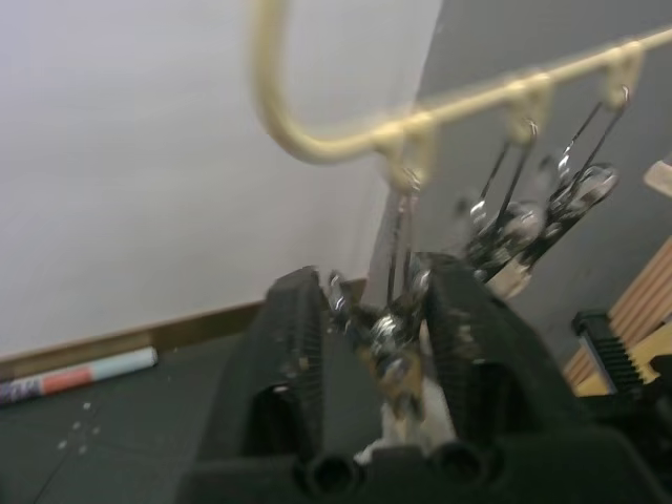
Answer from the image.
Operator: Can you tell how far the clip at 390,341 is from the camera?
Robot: ~0.096 m
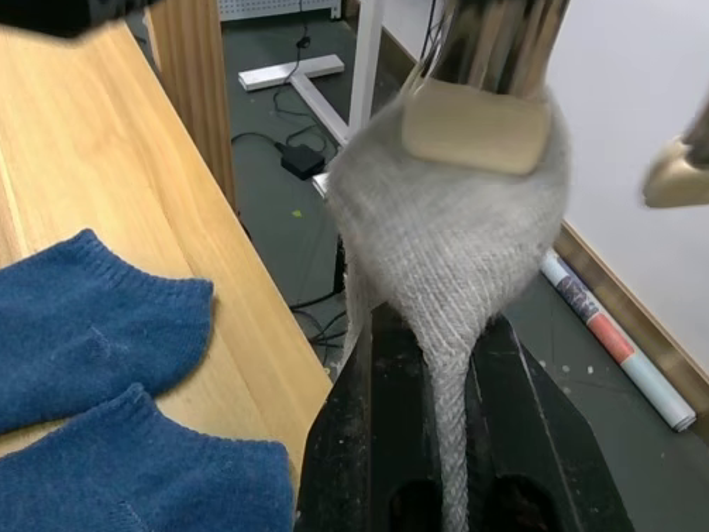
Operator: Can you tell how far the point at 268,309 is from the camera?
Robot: ~0.266 m
